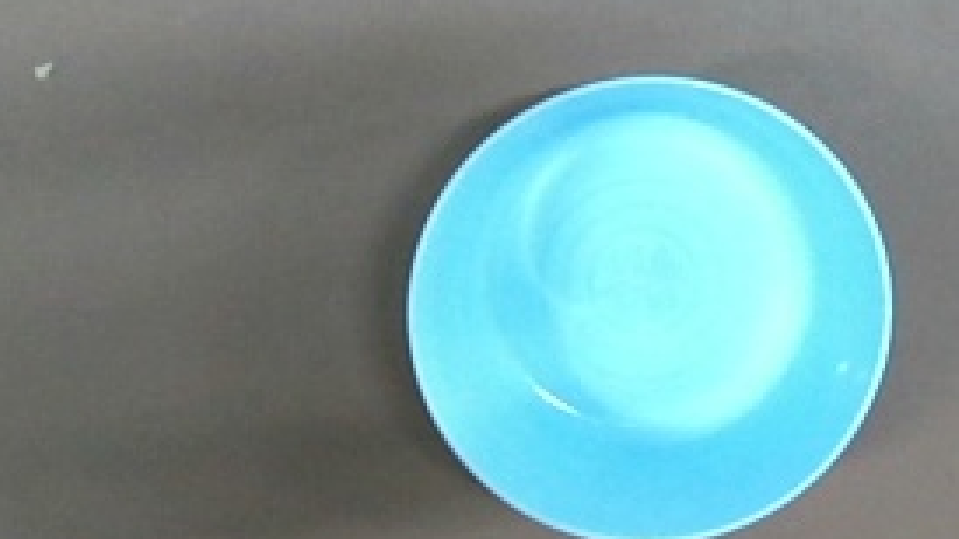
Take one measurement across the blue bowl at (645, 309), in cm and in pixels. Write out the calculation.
True span ≈ 12.5 cm
Edge pixels: (407, 311), (894, 311)
Span in pixels = 894 − 407 = 487 px
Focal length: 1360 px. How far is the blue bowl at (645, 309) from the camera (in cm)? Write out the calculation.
Depth = focal length × true span / span in pixels = 1360 × 12.5 / 487 = 34.9 cm
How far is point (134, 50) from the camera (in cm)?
35.7
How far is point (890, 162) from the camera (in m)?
0.373
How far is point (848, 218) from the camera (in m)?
0.345
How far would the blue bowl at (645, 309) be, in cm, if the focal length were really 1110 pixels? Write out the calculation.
Depth = focal length × true span / span in pixels = 1110 × 12.5 / 487 = 28.5 cm
